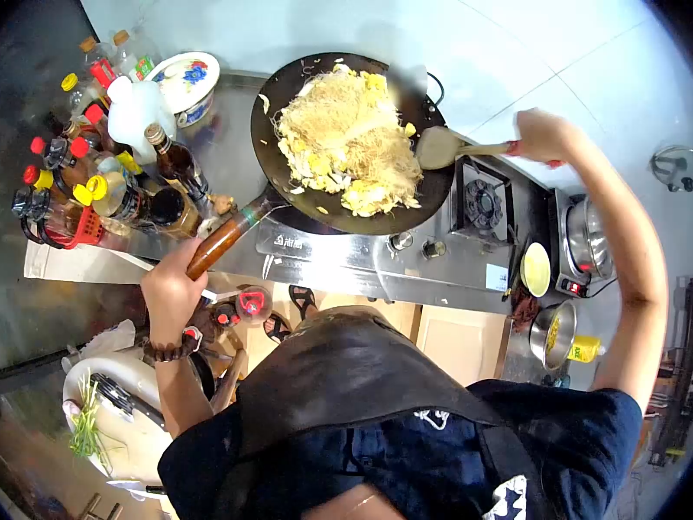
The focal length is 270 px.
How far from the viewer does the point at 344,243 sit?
57.63 inches

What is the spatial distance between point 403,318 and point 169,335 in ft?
4.07

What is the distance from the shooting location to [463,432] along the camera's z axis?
0.567 feet

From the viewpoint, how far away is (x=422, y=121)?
0.51 meters

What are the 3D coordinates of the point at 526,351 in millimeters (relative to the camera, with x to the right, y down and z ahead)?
(621, 304, 718)

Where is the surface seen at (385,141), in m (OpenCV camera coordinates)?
(0.076, -0.226, 0.472)

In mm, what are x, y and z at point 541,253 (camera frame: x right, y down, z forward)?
(639, -25, 697)

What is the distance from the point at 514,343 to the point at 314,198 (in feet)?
2.41

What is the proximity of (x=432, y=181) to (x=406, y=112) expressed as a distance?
0.545 feet

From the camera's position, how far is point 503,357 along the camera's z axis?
0.69 m

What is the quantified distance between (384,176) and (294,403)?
0.41m

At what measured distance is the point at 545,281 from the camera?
0.69 metres

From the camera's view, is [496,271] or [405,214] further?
[496,271]

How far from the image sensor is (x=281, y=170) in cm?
42.3

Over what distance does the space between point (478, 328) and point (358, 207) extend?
0.73 metres

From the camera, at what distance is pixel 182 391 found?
0.876 ft

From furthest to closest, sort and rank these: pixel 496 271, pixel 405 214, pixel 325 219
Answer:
pixel 496 271 > pixel 405 214 > pixel 325 219

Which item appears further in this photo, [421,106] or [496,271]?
[496,271]

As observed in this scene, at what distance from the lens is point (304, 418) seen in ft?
0.67

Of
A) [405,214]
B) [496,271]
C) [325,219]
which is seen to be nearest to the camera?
[325,219]

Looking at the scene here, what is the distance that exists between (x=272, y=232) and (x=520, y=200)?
0.84 m

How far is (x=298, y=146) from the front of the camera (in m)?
0.45

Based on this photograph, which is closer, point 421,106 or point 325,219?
point 325,219
